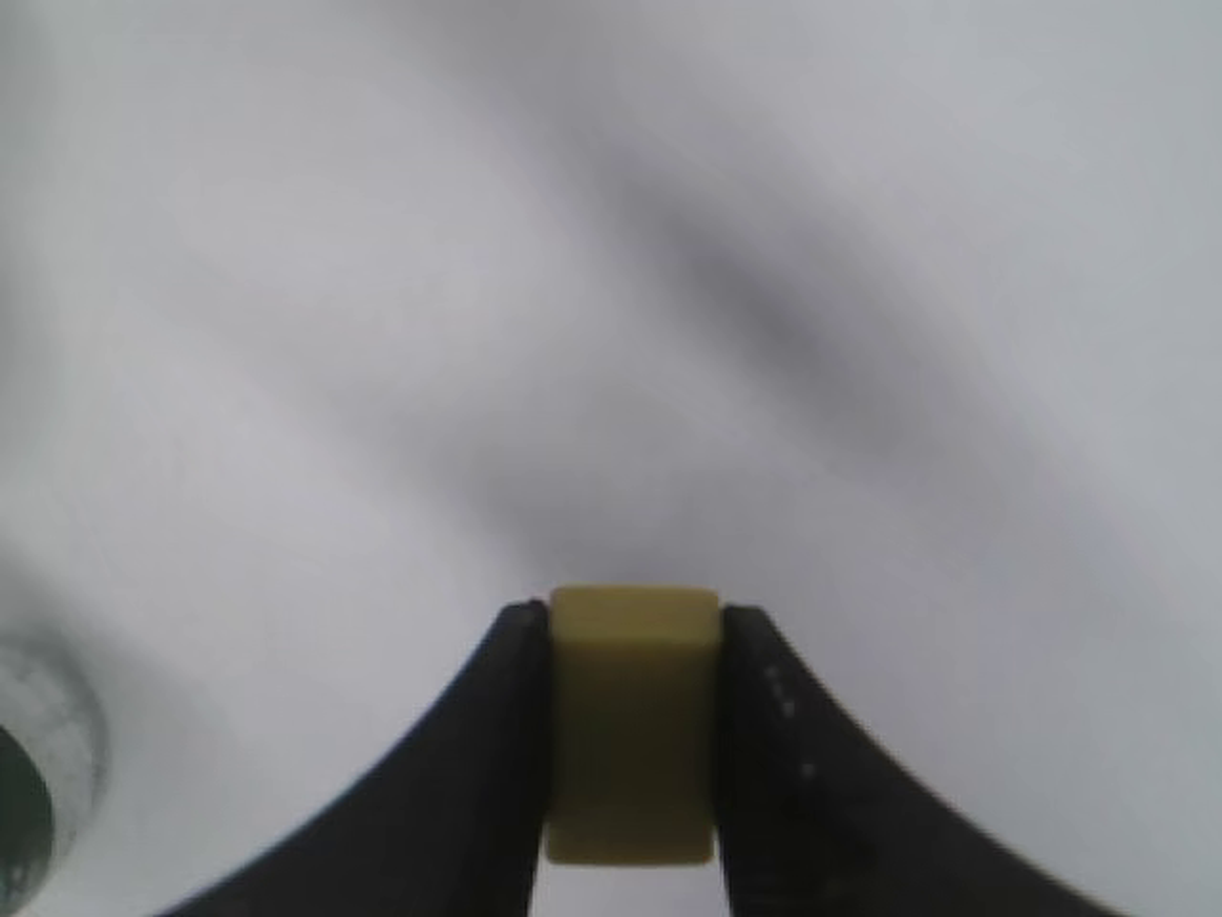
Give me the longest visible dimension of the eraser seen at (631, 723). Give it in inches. roughly 1.4 in
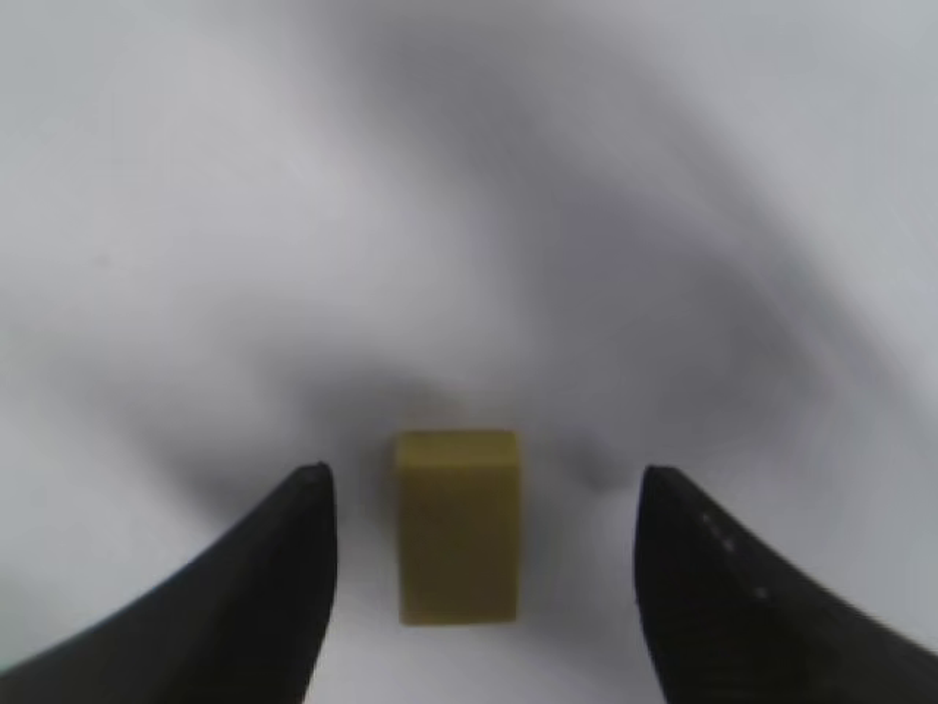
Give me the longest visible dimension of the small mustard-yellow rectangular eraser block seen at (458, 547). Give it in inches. roughly 1.4 in
